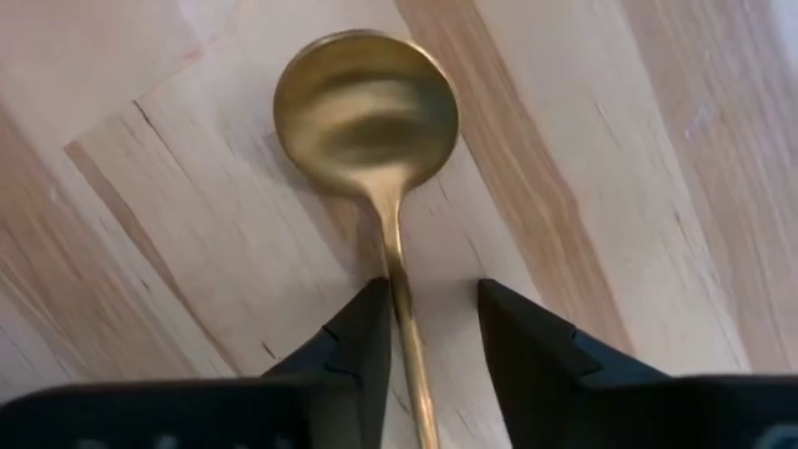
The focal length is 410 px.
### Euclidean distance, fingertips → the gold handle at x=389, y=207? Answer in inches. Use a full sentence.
The gap between the jaw tips and the gold handle at x=389, y=207 is about 1.3 in.

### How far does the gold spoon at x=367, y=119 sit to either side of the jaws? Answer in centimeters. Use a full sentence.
Measured sideways from the fingers, the position of the gold spoon at x=367, y=119 is 1.8 cm to the left.

